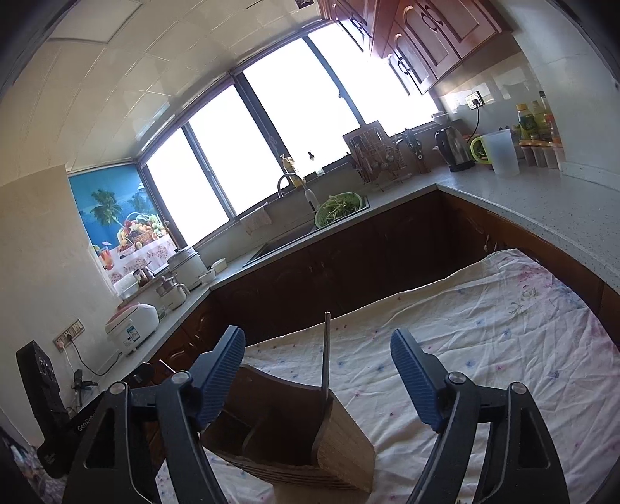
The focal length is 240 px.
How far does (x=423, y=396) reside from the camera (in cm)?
7.1

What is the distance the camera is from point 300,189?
5.274 ft

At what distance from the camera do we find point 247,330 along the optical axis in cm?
149.5

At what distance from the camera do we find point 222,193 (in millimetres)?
1928

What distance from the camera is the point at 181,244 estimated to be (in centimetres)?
214.1

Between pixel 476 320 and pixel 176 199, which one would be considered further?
pixel 176 199

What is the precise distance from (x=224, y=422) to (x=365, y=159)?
4.659 feet

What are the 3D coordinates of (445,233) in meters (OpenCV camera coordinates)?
(0.640, -0.160, 1.047)

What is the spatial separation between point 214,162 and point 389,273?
67.49 inches

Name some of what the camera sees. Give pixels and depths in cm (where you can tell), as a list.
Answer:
- flowered cloth [504, 330]: 25.8 cm
- handle [326, 357]

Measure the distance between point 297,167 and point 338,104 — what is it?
60.4 centimetres

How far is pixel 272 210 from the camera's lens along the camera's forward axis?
1.715 m

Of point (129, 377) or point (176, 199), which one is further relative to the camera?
point (176, 199)

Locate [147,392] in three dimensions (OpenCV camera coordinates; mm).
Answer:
(-63, 47, 64)

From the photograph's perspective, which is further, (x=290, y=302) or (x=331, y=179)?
(x=331, y=179)

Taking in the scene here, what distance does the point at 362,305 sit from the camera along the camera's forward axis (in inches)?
51.08

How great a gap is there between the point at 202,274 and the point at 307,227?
0.870 meters

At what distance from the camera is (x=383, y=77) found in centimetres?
133.1
